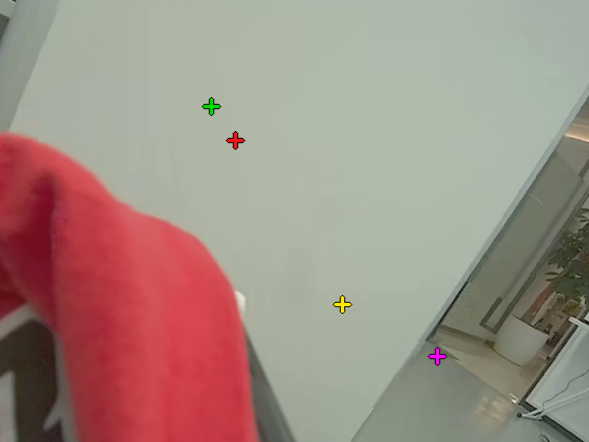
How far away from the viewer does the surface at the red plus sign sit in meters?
In camera coordinates, the surface at the red plus sign has a depth of 0.664 metres.
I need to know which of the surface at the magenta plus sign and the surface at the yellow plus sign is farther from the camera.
In this photo, of the surface at the magenta plus sign and the surface at the yellow plus sign, the more distant one is the surface at the magenta plus sign.
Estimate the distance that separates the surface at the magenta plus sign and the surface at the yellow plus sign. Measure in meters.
The actual distance between the surface at the magenta plus sign and the surface at the yellow plus sign is close to 3.148 metres.
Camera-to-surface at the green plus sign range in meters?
As far as I can tell, the surface at the green plus sign is 0.619 metres from the camera.
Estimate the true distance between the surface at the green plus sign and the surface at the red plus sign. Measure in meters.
Measured in 3D, the distance from the surface at the green plus sign to the surface at the red plus sign is 0.062 metres.
